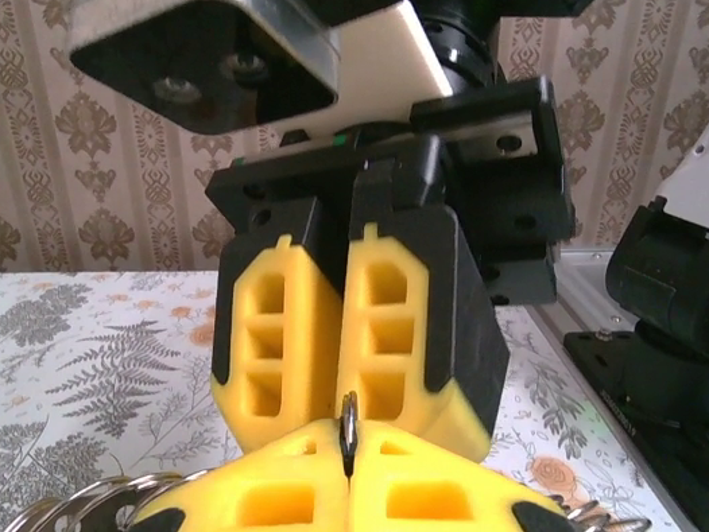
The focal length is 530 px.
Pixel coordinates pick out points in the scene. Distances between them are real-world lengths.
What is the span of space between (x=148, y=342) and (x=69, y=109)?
300mm

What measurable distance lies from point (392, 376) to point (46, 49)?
2.004ft

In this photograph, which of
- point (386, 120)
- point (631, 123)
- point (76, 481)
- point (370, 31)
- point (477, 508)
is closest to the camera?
point (477, 508)

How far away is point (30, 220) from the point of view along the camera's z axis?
0.63m

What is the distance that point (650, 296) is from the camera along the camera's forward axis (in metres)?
0.33

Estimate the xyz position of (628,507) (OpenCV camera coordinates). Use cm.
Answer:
(16.4, 14.5, 32.0)

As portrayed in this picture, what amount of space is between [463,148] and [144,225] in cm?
57.8

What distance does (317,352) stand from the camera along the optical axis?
12.5cm

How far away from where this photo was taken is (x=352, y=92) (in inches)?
5.28

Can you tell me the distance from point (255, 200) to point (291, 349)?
0.159 ft

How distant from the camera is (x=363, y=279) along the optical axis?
0.12 metres

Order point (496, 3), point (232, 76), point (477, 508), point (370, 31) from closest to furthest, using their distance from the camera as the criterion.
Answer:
point (477, 508)
point (232, 76)
point (370, 31)
point (496, 3)

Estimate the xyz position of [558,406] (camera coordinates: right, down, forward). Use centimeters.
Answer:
(15.4, 10.6, 40.2)

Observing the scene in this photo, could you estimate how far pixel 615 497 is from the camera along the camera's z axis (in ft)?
1.07

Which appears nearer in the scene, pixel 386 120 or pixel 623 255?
pixel 386 120

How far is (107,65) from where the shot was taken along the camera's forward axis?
0.09m

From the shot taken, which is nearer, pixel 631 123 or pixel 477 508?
pixel 477 508

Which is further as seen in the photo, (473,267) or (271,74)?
(473,267)

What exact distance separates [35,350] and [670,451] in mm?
500

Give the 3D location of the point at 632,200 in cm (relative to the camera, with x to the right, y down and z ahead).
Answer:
(34.5, -8.2, 65.6)

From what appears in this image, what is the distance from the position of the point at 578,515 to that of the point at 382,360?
0.858 feet

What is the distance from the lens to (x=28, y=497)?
31.4 centimetres

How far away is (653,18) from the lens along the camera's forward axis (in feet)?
1.86
